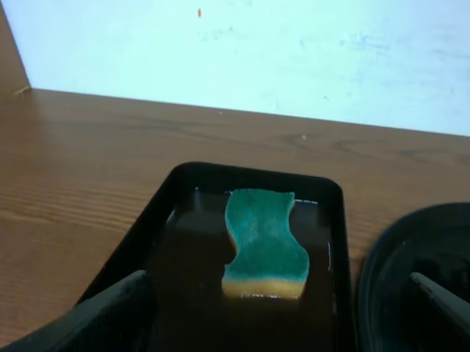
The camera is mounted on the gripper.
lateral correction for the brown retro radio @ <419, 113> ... Not found.
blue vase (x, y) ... Blue vase not visible.
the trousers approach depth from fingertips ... Not visible.
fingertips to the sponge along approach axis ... 0.173 meters.
